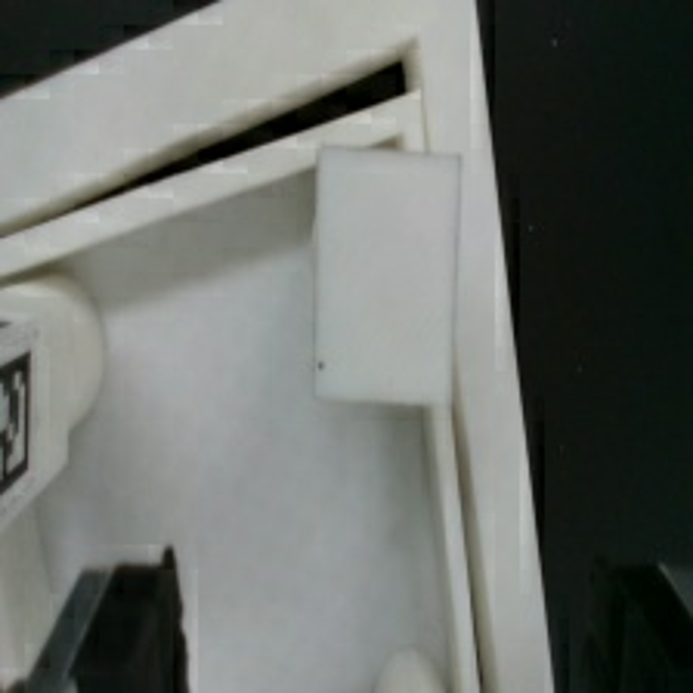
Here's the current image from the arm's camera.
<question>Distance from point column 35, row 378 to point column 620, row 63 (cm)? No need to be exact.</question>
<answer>22 cm</answer>
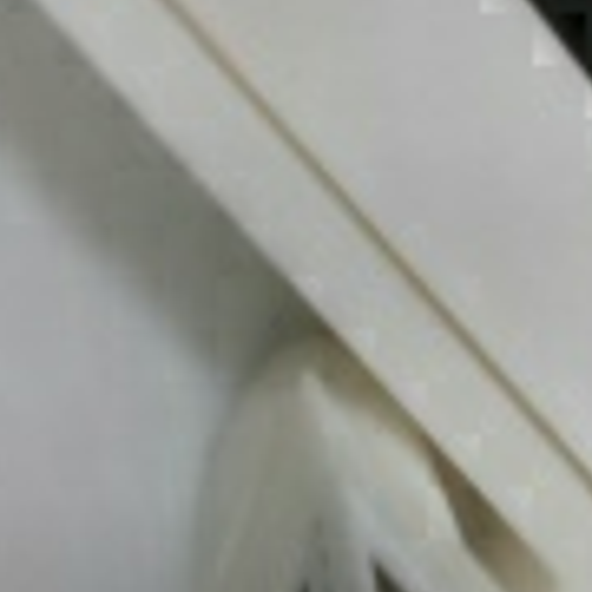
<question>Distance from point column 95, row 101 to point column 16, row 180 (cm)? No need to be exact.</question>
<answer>1 cm</answer>
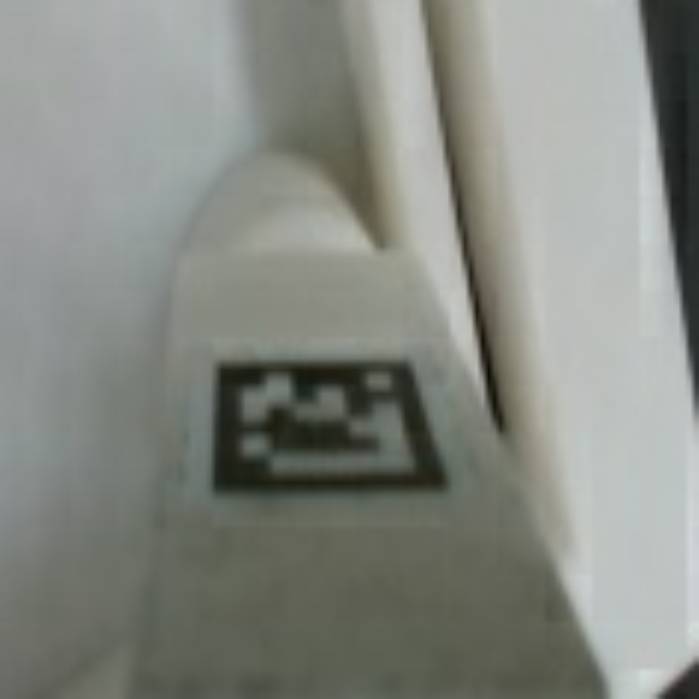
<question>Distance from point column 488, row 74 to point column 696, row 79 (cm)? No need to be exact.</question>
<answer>6 cm</answer>
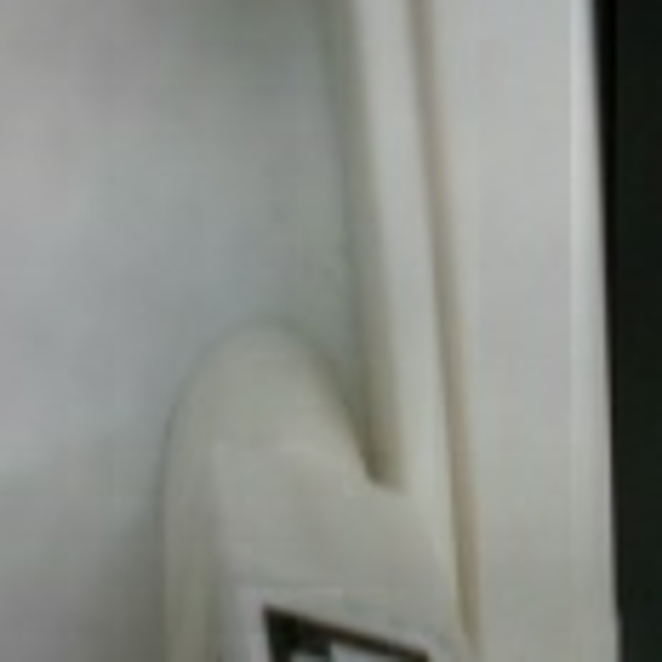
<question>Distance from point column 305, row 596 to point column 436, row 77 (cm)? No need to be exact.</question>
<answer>4 cm</answer>
